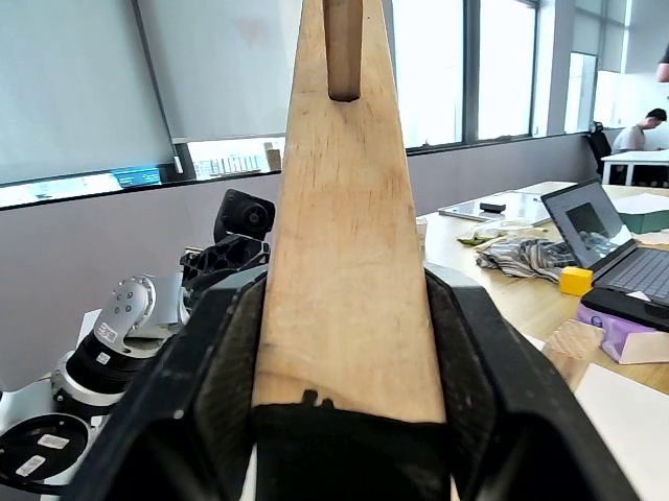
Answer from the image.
The point at column 385, row 84 lies at roughly 11.7 cm from the camera.
From where the picture was taken, the loose leg near column 341, row 208 is about 9.2 cm away.
Of the point at column 59, row 450 and the point at column 375, row 329, the shallower in depth is the point at column 375, row 329.
A straight line from the loose leg near column 341, row 208 to the point at column 59, row 450 would be 33.8 cm long.
Looking through the camera, the point at column 349, row 225 is about 8.9 cm away.
